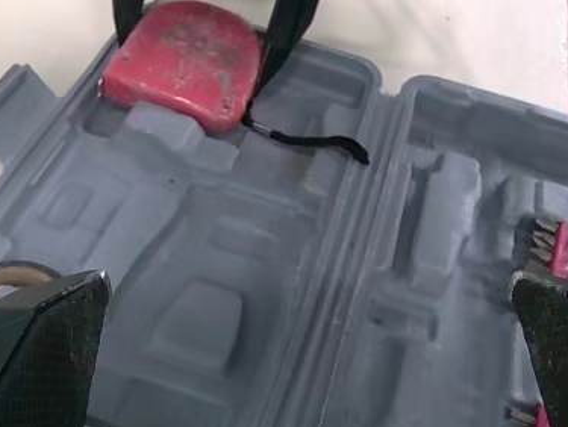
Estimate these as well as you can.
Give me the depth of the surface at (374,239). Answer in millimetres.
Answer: 221 millimetres
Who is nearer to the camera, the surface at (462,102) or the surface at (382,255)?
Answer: The surface at (382,255)
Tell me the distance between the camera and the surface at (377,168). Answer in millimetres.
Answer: 242 millimetres
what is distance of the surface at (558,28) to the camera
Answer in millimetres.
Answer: 356 millimetres
